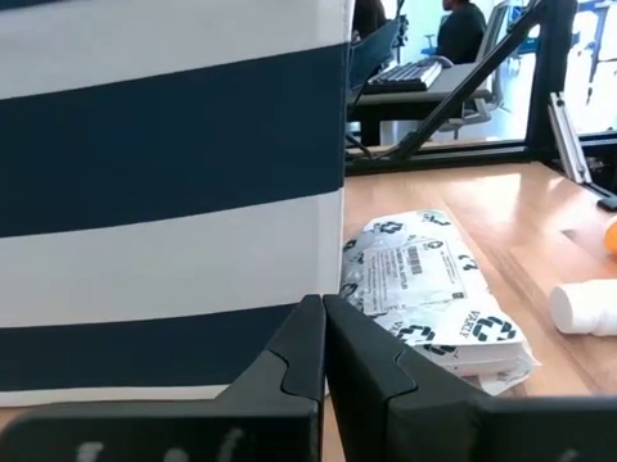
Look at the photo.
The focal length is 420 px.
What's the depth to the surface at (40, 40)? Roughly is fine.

That's 14 centimeters.

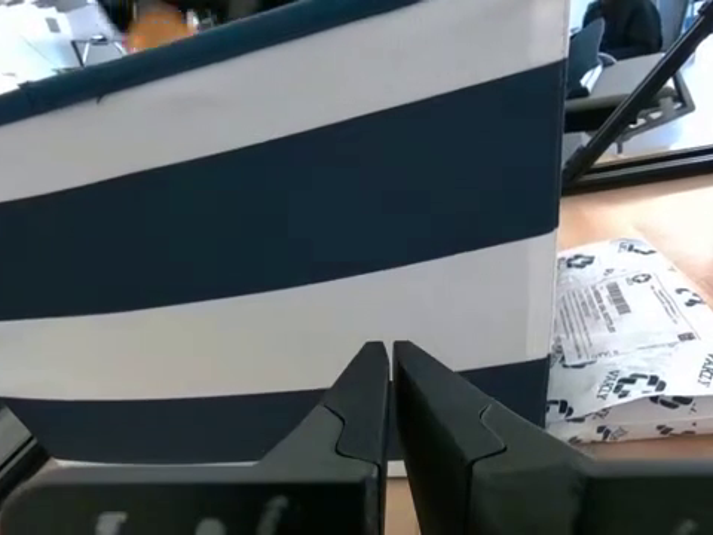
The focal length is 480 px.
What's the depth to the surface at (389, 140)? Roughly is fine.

That's 18 centimeters.

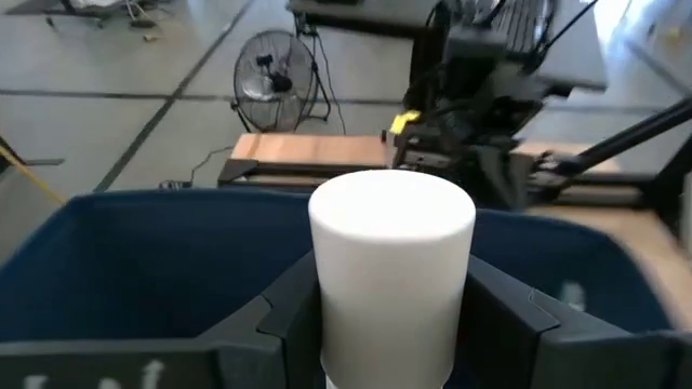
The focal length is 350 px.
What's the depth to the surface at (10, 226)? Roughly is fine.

That's 157 centimeters.

